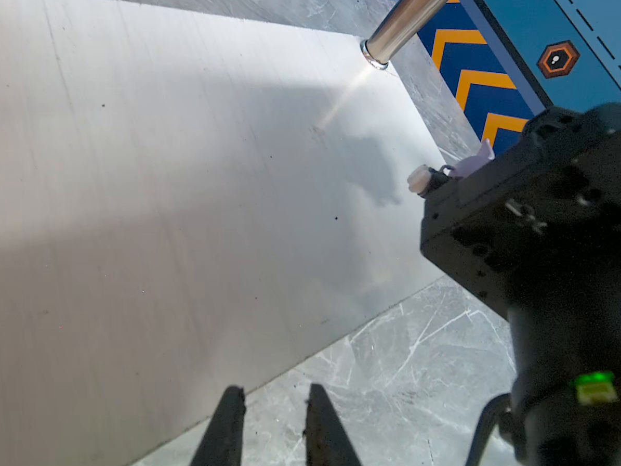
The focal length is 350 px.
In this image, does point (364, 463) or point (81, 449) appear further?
point (81, 449)

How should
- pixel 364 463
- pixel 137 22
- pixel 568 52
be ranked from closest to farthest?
pixel 364 463
pixel 137 22
pixel 568 52

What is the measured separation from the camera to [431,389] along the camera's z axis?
0.969 ft

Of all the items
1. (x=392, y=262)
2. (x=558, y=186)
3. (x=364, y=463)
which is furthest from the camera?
(x=392, y=262)

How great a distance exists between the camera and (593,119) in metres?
0.096

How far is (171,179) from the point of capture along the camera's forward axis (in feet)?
0.513

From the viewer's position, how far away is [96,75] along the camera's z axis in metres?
0.151

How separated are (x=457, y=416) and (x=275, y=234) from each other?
0.737 ft

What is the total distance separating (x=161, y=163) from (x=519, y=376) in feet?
0.503

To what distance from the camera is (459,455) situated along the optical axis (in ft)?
0.949

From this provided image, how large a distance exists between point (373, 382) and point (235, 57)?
0.752ft

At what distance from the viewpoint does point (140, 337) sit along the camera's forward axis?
5.05 inches

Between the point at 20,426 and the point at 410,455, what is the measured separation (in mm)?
240

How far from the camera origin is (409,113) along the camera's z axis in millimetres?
304

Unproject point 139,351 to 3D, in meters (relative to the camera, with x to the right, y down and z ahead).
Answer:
(-0.064, 0.040, 0.127)

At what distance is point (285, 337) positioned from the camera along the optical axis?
163mm

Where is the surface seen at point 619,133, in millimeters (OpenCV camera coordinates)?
(73, -23, 90)

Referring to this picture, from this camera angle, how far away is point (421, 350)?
1.002ft

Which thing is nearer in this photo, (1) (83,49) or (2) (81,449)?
(2) (81,449)

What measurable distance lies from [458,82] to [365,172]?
48.0cm

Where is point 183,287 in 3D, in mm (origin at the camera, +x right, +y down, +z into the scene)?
(-54, 21, 144)

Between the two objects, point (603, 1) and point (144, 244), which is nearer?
point (144, 244)

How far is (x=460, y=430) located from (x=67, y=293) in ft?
0.974
